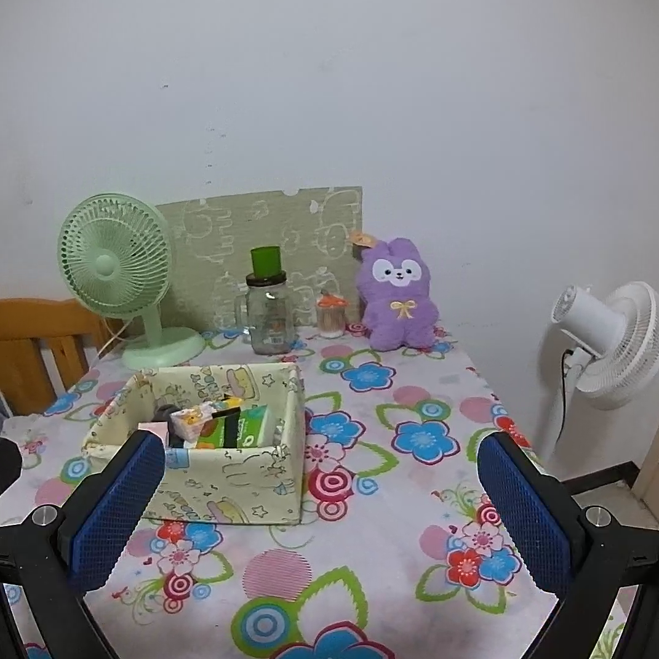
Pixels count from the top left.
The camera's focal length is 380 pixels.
Q: Assuming the axes x right, y down, z forward, what is the location of the purple plush bunny in centimeters relative to the camera?
A: (13.9, -5.3, 65.7)
